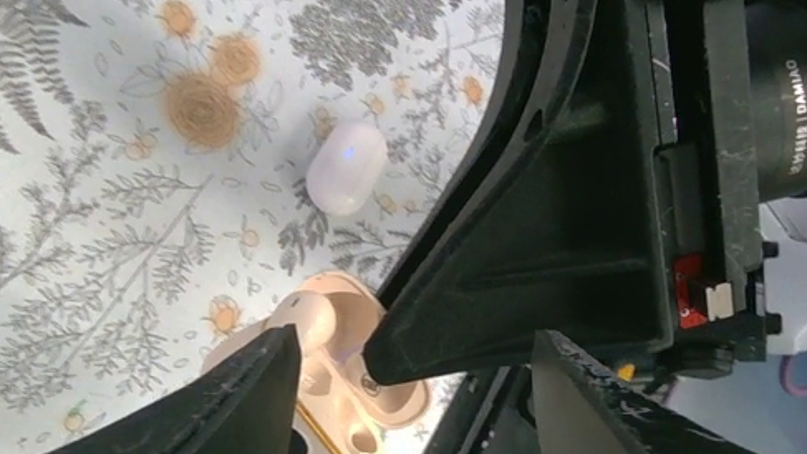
Measured at the fingertips, my distance to the beige charging case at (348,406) is 4 cm.
